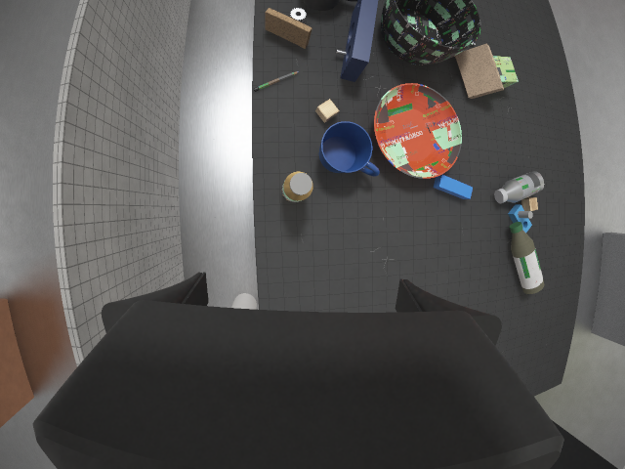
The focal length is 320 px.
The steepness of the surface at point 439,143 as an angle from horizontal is 40 deg.
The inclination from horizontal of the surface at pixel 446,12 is 80 deg.
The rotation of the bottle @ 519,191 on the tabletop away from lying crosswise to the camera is 18 deg.
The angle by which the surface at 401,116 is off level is 0 deg.
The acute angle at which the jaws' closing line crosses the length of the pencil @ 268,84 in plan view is 28 deg.
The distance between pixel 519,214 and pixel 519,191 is 6 cm.
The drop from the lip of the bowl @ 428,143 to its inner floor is 4 cm.
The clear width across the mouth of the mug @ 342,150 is 8 cm.
